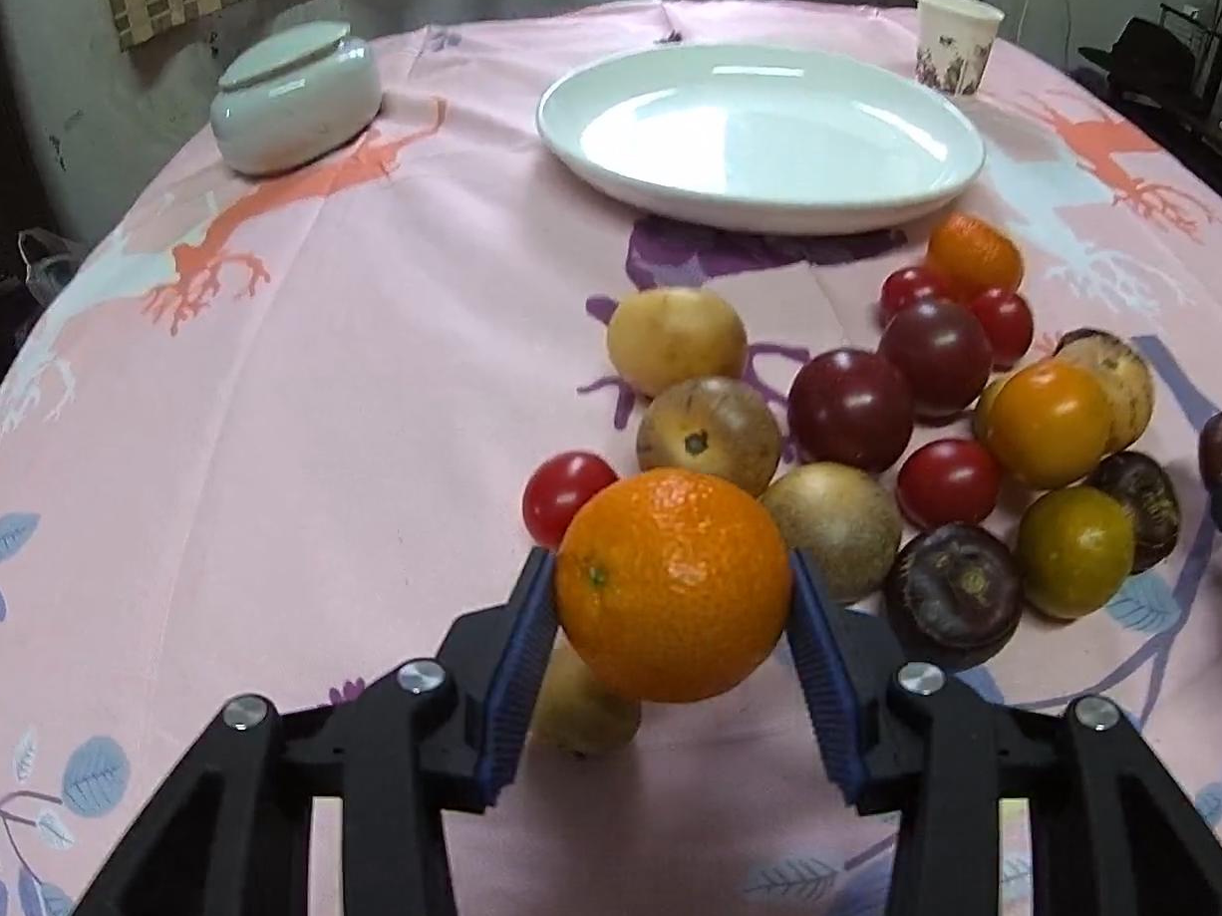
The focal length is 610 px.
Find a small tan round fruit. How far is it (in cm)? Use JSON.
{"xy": [666, 336], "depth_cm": 18.1}
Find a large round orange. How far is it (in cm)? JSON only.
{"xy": [671, 561], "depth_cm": 10.3}
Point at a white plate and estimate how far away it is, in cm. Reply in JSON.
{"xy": [738, 138], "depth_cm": 33.9}
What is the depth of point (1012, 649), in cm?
14.7
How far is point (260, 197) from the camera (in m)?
0.32
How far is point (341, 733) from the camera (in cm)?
6.6
